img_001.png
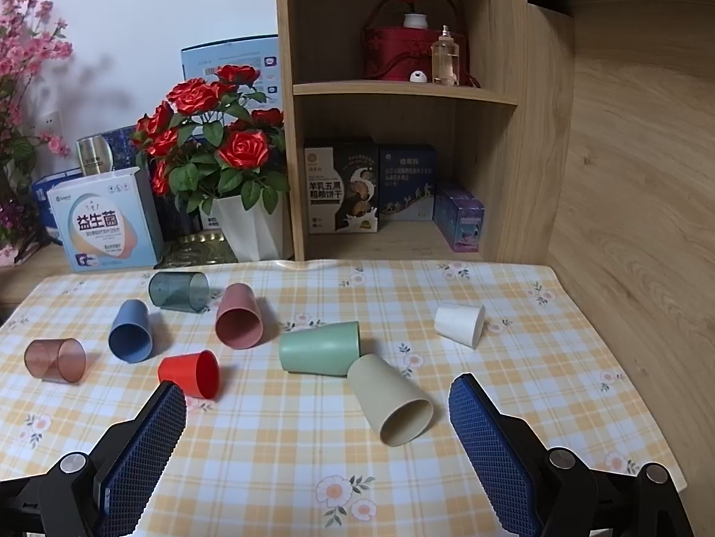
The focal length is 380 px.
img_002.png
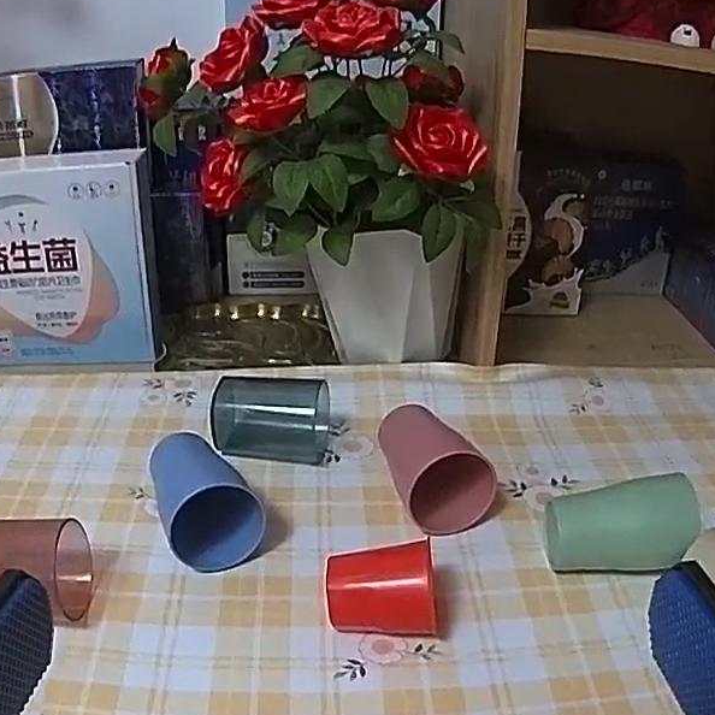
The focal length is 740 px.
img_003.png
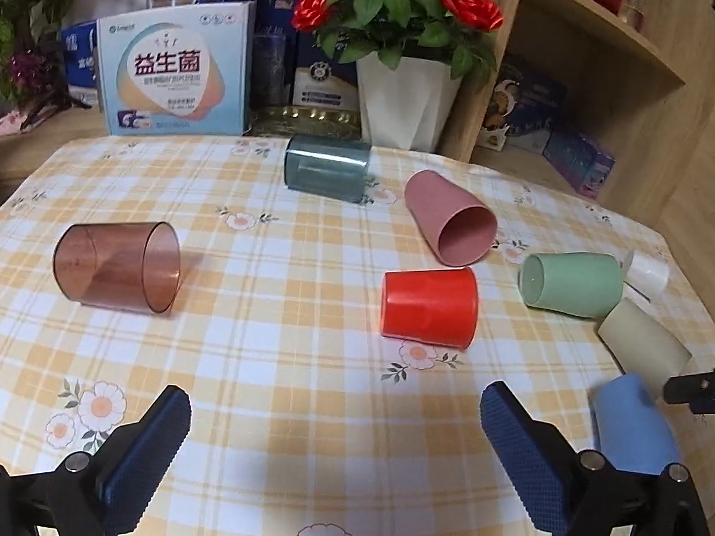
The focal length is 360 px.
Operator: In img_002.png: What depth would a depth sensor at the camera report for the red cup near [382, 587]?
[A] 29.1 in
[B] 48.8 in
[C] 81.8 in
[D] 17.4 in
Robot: [D] 17.4 in
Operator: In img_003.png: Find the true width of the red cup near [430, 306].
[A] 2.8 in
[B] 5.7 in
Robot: [A] 2.8 in
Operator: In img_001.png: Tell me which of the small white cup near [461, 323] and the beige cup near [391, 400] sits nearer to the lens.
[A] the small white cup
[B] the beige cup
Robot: [B] the beige cup
